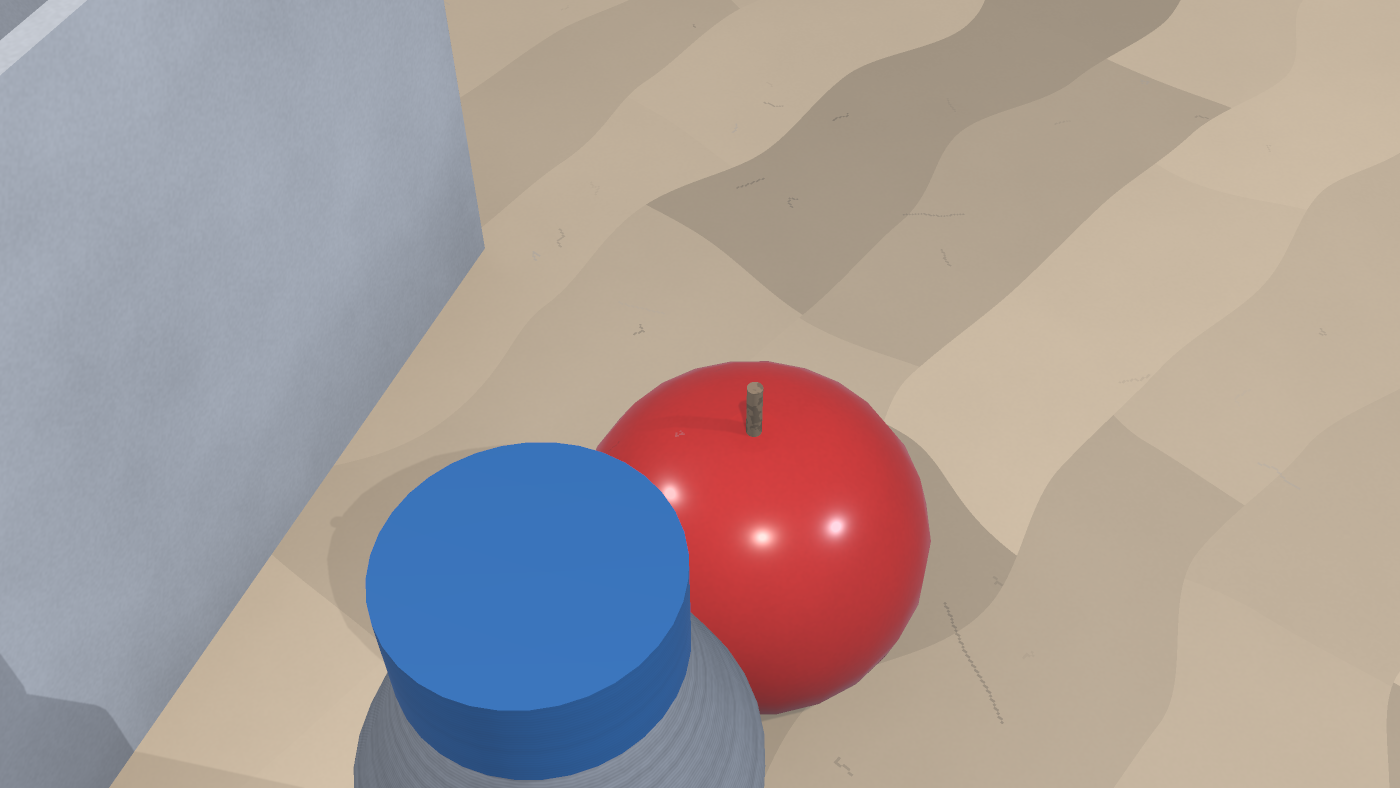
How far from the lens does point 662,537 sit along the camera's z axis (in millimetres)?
135

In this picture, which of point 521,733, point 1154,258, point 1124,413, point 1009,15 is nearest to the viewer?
point 521,733

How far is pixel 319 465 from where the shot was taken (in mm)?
287

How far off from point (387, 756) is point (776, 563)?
0.083 m

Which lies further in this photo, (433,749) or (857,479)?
(857,479)

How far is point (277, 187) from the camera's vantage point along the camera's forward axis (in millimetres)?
246

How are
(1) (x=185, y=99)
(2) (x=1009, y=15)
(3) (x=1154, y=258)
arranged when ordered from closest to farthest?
1. (1) (x=185, y=99)
2. (3) (x=1154, y=258)
3. (2) (x=1009, y=15)

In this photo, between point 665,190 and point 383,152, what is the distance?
0.288 ft

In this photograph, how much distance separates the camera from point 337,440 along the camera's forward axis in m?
0.291

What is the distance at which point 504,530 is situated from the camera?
0.445ft

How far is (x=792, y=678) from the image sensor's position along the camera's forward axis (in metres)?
0.224

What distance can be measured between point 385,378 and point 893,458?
123 millimetres

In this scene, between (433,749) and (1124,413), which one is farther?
(1124,413)

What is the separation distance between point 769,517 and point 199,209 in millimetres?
103

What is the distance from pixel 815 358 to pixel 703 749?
17.2 cm

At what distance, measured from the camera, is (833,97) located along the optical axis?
0.371 meters

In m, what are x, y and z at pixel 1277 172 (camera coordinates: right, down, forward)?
(0.141, -0.054, 0.350)

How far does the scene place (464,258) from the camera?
32.6 cm

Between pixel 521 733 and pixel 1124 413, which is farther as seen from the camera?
pixel 1124 413

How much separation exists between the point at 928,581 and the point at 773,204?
11.2 centimetres

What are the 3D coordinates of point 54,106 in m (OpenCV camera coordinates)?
(-0.086, -0.038, 0.191)

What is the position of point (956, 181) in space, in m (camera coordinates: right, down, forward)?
(0.063, -0.052, 0.349)

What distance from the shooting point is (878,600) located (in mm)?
223
